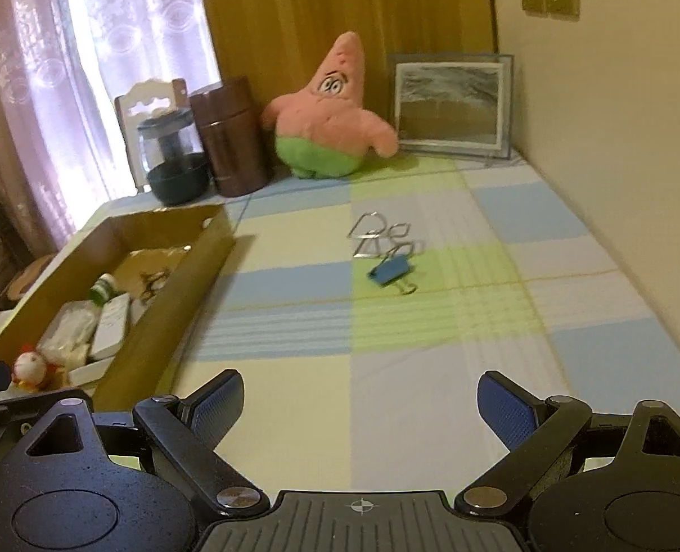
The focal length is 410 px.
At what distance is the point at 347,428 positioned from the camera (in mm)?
304

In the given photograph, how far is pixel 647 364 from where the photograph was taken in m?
0.28

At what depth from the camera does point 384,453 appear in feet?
0.92

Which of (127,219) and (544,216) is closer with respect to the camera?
(544,216)

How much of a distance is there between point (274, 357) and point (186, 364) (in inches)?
3.68

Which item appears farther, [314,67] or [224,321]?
[314,67]

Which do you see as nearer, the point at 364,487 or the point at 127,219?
the point at 364,487

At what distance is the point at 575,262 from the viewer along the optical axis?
0.40 meters

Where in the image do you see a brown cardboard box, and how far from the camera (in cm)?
(177, 280), 42.6 cm

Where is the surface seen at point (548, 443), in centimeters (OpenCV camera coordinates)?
(3.9, 3.2, 6.8)

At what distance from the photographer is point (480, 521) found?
0.05 meters

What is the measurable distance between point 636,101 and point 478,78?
13.27 inches

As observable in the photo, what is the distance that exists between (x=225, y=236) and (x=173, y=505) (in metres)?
0.52

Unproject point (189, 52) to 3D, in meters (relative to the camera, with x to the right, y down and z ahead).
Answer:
(-0.596, -0.865, 1.397)

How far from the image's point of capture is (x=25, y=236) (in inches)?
72.97

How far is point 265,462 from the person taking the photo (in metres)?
0.29

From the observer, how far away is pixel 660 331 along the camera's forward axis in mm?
300

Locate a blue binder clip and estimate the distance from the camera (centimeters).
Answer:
(391, 273), 43.5 centimeters

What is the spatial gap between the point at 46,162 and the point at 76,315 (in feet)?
5.50
